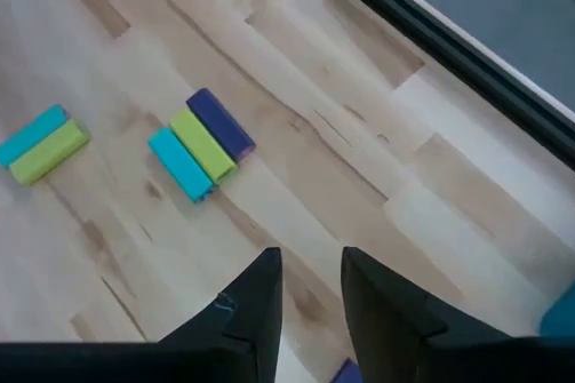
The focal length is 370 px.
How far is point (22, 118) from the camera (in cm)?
38.0
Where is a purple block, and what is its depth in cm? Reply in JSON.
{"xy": [225, 130], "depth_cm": 33.5}
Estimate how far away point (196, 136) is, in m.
0.337
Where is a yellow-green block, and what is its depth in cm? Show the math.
Location: (69, 138)
Edge pixels: (16, 178), (79, 129)
Span in pixels = sqrt((79 - 16)^2 + (178 - 129)^2) = 80 px
True span: about 7.4 cm
Distance from the camera = focal length * true span / span in pixels = 370 * 7.4 / 80 = 34.2 cm
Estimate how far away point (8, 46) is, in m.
0.405
